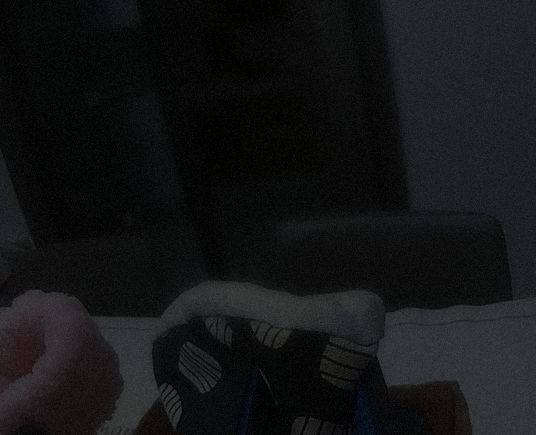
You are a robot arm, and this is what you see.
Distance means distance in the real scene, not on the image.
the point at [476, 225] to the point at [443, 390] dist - 37.3 cm
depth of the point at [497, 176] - 128.6 cm
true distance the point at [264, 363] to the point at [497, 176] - 137.0 cm
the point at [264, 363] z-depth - 10.4 cm
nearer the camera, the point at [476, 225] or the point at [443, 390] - the point at [443, 390]
